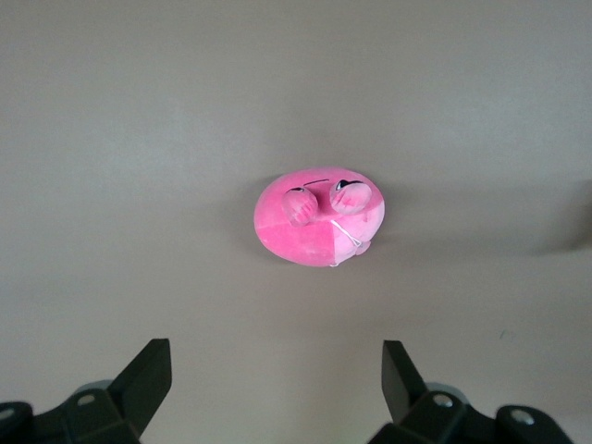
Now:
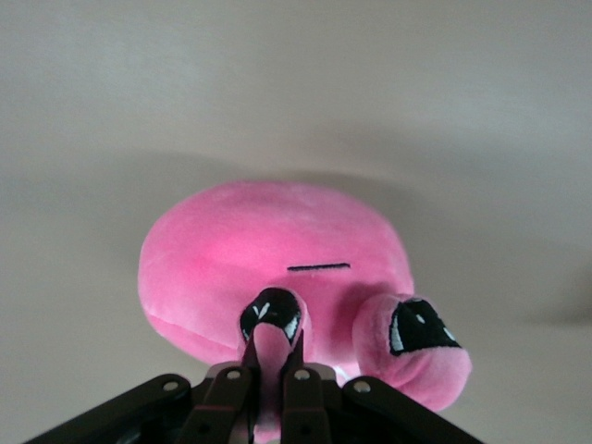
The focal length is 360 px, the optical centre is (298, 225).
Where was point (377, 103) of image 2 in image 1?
[377, 119]
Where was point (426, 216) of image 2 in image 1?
[433, 188]
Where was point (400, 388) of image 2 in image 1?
moved
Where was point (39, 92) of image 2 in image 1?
[167, 163]
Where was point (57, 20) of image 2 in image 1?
[175, 119]
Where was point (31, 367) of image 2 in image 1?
[174, 361]
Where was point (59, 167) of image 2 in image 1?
[182, 208]
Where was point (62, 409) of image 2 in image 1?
[198, 394]
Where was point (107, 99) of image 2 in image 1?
[207, 157]
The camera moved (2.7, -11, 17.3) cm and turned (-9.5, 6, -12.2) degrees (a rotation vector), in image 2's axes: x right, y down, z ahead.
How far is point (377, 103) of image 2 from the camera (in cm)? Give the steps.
In image 1: (377, 119)
Lens distortion: small
Corrected for the turn = (377, 119) rotated by (9.5, -6, 12.2) degrees = (370, 70)
Shift in y = 70 - 103 = -33 px
Pixels from centre = 70 - 225 = -155 px
Depth = (focal length · move down - pixels from centre · move ahead) / shift = (360 · (-11) - (-155) · 17.3) / (-33) = (-3960 - (-2681.5)) / (-33) = -1278.5 / (-33) = 38.7 cm
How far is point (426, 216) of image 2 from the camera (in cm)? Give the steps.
In image 1: (433, 188)
Lens distortion: small
Corrected for the turn = (433, 188) rotated by (9.5, -6, 12.2) degrees = (405, 154)
Shift in y = 154 - 216 = -62 px
Pixels from centre = 154 - 225 = -71 px
Depth = (focal length · move down - pixels from centre · move ahead) / shift = (360 · (-11) - (-71) · 17.3) / (-62) = (-3960 - (-1228.3)) / (-62) = -2731.7 / (-62) = 44.1 cm
